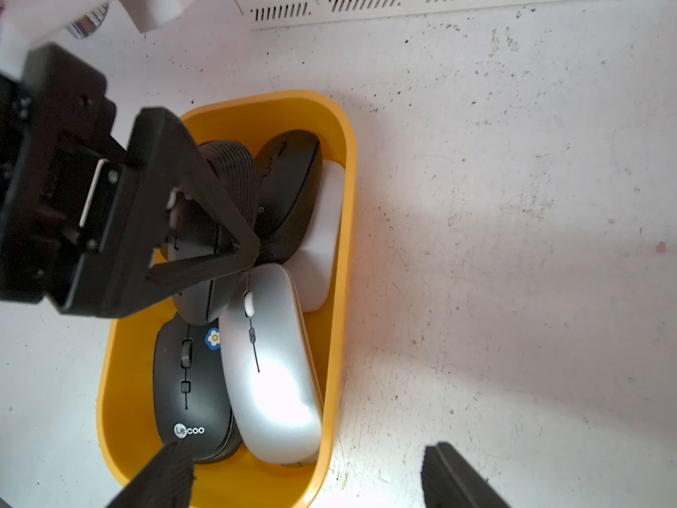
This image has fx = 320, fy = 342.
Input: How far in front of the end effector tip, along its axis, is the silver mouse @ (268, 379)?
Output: 7.7 centimetres
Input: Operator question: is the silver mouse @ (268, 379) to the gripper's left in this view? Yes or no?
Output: yes
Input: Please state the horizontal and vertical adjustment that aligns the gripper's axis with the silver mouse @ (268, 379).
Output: 2.8 centimetres left, then 4.1 centimetres down
